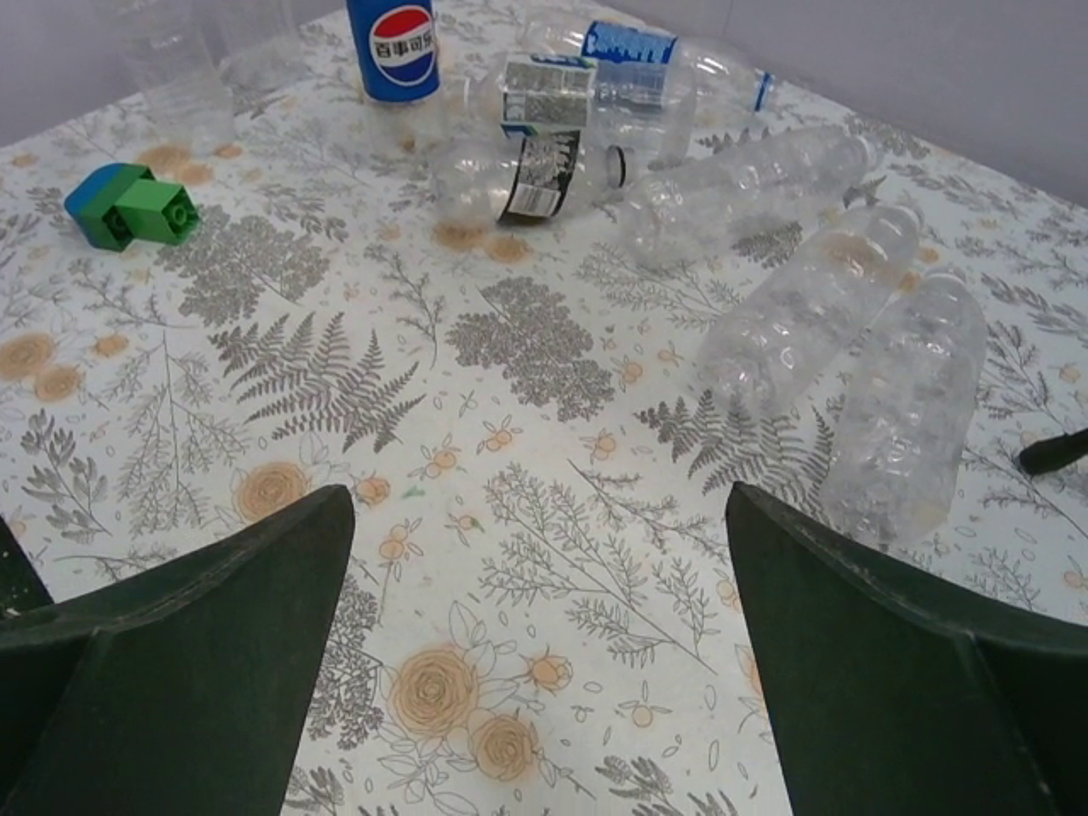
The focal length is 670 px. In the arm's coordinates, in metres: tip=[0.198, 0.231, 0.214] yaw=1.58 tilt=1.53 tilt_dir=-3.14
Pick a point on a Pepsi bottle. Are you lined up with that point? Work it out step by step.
Pepsi bottle: pixel (395, 34)
Where the gripper would land if lowered vertically: (547, 721)
Offset right in the image ≈ -0.102 m
Offset up in the image ≈ 0.406 m
Image right, in the arm's axes = (cos(yaw), sin(yaw)) = (cos(1.58), sin(1.58)) = (-0.009, 1.000)
Image up, in the arm's axes = (-sin(yaw), cos(yaw)) = (-1.000, -0.009)
Move = offset right × image right + offset up × image up = -0.102 × (-0.009, 1.000) + 0.406 × (-1.000, -0.009) = (-0.405, -0.106) m
New position = tip + move = (0.198, 0.231) + (-0.405, -0.106) = (-0.207, 0.125) m
Distance to move = √((-0.405)² + (-0.106)²) = 0.419 m
Lined up (within 0.02 m)? 0.419 ≥ 0.02, so no
